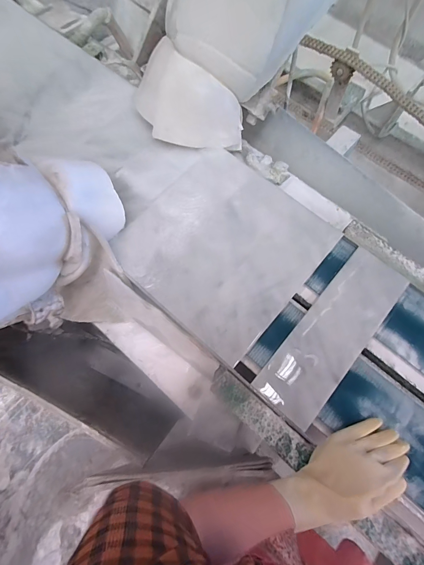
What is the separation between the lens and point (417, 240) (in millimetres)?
627

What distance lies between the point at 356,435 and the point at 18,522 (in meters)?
1.231

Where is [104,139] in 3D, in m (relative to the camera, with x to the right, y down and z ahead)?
(-0.213, -0.284, 0.596)

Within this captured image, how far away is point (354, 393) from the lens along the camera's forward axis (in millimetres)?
459

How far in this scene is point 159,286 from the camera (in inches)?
19.74

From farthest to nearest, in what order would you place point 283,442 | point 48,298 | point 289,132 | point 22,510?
point 22,510 > point 289,132 > point 48,298 > point 283,442

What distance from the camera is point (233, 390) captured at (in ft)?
1.508

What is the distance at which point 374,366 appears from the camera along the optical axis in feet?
1.558

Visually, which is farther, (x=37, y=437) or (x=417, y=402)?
(x=37, y=437)

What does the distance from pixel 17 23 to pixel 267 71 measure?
0.626 meters

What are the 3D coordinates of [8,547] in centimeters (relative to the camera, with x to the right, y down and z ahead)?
(-68.6, 89.3, 101.0)

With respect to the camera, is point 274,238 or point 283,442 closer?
point 283,442

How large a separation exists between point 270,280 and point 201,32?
393 millimetres

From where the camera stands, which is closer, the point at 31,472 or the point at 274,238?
the point at 274,238

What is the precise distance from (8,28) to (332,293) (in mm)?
932

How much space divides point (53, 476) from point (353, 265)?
1233 mm

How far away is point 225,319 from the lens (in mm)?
475

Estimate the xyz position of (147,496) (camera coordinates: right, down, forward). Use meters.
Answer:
(-0.053, 0.176, 0.247)

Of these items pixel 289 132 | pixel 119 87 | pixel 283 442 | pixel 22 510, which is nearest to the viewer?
pixel 283 442

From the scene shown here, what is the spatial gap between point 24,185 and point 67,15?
29.46 inches

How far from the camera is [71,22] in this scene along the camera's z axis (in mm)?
782

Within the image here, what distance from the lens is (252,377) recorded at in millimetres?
463

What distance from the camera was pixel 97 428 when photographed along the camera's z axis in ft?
1.960
